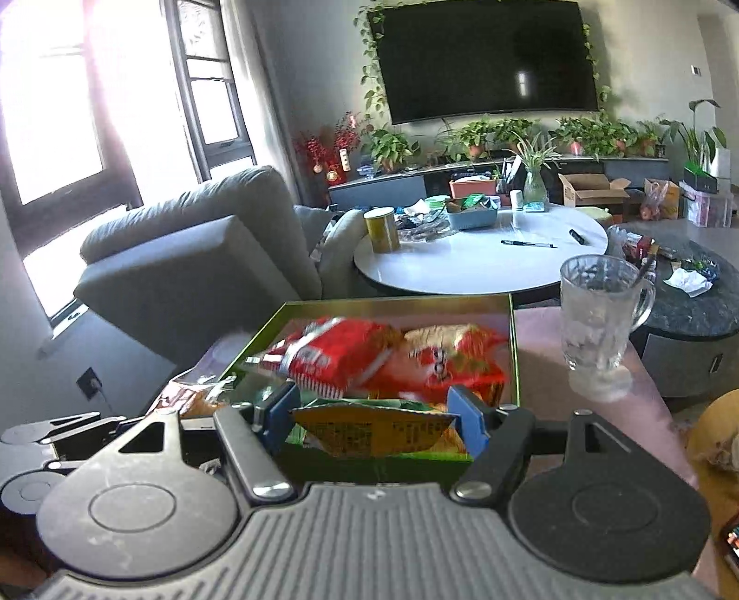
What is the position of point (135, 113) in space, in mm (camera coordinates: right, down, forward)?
(-1117, -894, 1186)

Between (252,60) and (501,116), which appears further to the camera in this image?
(501,116)

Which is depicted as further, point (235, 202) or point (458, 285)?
point (458, 285)

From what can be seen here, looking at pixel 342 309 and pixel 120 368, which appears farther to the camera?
pixel 120 368

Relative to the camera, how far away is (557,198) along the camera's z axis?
2.00 m

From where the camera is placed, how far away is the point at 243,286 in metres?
0.57

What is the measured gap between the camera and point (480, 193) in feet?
3.76

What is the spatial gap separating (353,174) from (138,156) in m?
1.47

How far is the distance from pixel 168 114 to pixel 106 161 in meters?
0.58

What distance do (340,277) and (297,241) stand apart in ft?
0.72

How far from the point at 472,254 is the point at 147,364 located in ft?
4.00

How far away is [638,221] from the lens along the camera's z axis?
1.74m

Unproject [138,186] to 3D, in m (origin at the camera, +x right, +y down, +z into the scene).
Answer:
(-0.987, -0.490, 1.176)

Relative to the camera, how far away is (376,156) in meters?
2.18

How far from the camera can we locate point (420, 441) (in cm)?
12.1

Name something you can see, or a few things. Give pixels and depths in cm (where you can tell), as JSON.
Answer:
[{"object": "yellow-green snack bag", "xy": [369, 430], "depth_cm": 12.0}, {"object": "glass mug", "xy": [598, 324]}]

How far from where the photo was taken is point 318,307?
410 mm

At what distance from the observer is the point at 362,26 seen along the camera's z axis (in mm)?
1839
